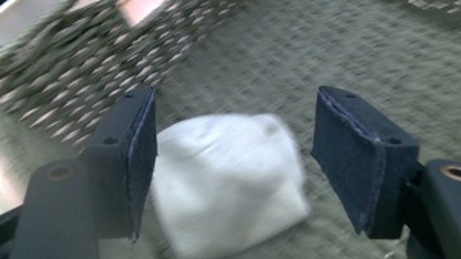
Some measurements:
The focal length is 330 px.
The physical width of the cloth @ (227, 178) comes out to 9.0 cm.
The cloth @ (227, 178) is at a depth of 18.8 cm.
